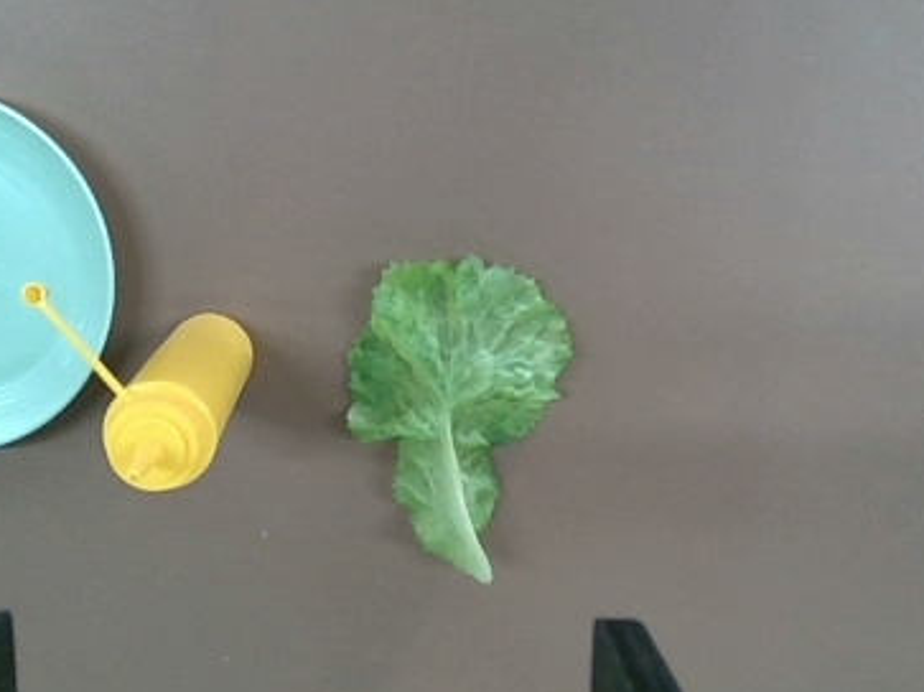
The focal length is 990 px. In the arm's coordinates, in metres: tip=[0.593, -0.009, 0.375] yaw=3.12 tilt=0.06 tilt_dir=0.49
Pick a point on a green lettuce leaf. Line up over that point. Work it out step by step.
Green lettuce leaf: pixel (459, 357)
Going straight down, the gripper lands at: (386, 299)
Gap right in the image ≈ 0.039 m
Gap up in the image ≈ -0.032 m
Image right, in the arm's axes = (cos(yaw), sin(yaw)) = (cos(3.12), sin(3.12)) = (-1.000, 0.022)
Image up, in the arm's axes = (-sin(yaw), cos(yaw)) = (-0.022, -1.000)
Move = gap right × image right + gap up × image up = 0.039 × (-1.000, 0.022) + (-0.032) × (-0.022, -1.000) = (-0.038, 0.033) m
Goal = tip + move = (0.593, -0.009) + (-0.038, 0.033) = (0.555, 0.024) m
Length of the move = √((-0.038)² + 0.033²) = 0.050 m
Lined up before moving (within 0.02 m)? 0.050 ≥ 0.02, so no
